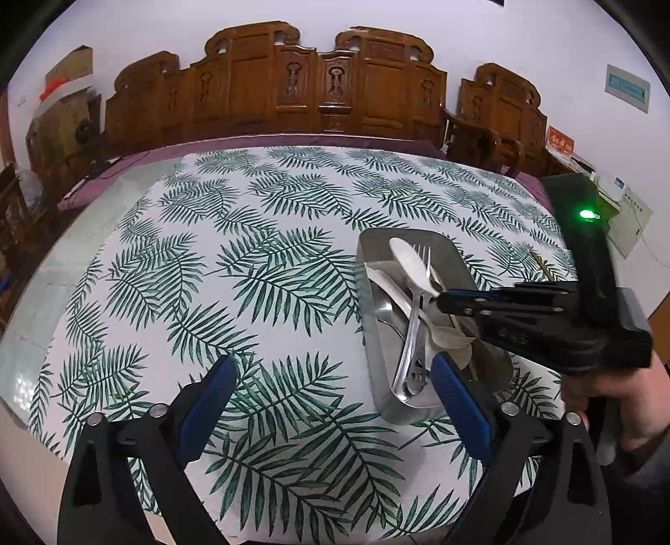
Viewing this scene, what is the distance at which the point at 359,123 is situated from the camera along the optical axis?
114.1cm

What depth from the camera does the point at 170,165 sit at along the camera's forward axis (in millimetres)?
578

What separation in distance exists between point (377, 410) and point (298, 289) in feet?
0.527

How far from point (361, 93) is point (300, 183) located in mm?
986

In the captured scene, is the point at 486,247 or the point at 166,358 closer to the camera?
the point at 166,358

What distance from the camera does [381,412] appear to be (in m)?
0.201

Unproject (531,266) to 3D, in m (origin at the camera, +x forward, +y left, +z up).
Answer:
(0.370, -0.361, 0.034)

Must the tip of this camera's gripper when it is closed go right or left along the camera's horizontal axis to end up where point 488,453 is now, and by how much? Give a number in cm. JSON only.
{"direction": "right", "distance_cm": 4.9}

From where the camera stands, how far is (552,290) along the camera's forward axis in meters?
0.148

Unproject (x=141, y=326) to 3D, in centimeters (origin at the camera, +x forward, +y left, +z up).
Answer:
(24.1, 23.0, -5.0)

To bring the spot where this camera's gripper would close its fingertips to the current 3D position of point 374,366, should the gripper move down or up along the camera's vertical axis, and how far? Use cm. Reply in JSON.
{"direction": "down", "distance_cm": 3.6}

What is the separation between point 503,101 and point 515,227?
1.269 m

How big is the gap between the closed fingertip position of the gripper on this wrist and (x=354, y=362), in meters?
0.118

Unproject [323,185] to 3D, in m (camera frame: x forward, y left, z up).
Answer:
(0.487, 0.022, 0.199)

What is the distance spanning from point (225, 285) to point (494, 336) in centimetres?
28.3

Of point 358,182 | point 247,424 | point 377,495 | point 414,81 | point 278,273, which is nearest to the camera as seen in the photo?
point 377,495

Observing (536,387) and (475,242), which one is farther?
(475,242)

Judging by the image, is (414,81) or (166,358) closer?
(166,358)

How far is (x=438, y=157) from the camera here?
3.460 ft

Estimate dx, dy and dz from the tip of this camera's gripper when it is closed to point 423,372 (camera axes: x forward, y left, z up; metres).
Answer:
(0.088, -0.082, -0.045)

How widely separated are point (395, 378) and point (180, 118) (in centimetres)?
159.5

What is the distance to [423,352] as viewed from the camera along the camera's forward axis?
231 millimetres

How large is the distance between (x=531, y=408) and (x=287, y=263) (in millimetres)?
350

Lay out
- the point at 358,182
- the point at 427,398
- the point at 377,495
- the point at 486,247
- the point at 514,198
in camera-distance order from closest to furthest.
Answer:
the point at 377,495, the point at 427,398, the point at 486,247, the point at 358,182, the point at 514,198

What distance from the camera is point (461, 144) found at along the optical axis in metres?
0.948

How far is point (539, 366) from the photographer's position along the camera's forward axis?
23.7 cm

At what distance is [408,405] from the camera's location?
6.32 inches
